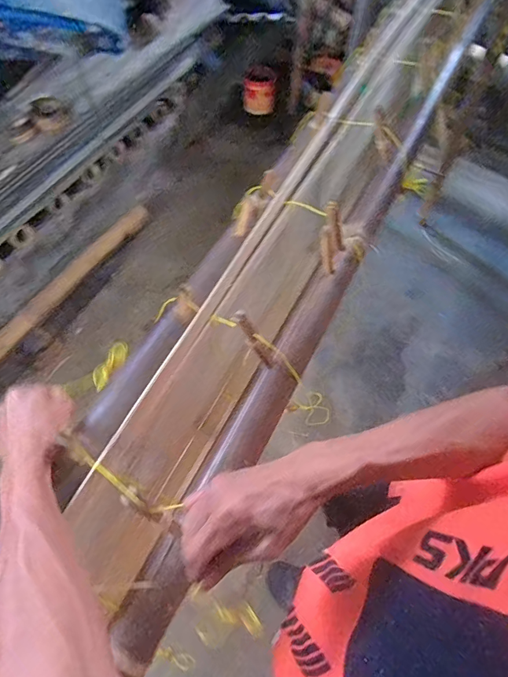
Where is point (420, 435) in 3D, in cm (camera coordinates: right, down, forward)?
(13.3, 7.8, 32.4)

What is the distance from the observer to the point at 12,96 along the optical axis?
105.2cm

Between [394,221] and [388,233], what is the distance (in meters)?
0.047

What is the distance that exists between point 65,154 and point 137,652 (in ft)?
4.309

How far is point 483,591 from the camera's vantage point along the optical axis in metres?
0.232

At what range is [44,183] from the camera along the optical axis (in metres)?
1.239

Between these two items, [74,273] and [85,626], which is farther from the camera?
[74,273]

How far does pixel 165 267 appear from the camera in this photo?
153.0cm

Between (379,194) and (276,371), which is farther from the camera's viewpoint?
(379,194)

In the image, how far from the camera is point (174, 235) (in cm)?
161.8

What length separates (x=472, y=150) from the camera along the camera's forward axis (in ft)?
5.575

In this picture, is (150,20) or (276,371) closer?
(276,371)

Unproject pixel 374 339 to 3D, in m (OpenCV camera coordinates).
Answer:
(0.422, 0.003, 1.422)

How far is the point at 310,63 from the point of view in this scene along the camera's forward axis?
5.816ft

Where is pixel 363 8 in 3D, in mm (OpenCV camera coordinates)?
(351, -1054, 1293)

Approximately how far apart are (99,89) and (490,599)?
1.435 metres

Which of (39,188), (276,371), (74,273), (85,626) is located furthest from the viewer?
(74,273)

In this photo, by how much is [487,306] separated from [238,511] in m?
1.656

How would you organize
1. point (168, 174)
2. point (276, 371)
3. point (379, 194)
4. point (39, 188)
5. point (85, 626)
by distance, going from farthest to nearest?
point (168, 174)
point (39, 188)
point (379, 194)
point (276, 371)
point (85, 626)

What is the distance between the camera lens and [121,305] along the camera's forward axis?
136.0 centimetres

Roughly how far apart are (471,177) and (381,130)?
4.741 ft

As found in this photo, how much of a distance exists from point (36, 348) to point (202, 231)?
0.771m

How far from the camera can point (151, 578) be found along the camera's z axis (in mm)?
358
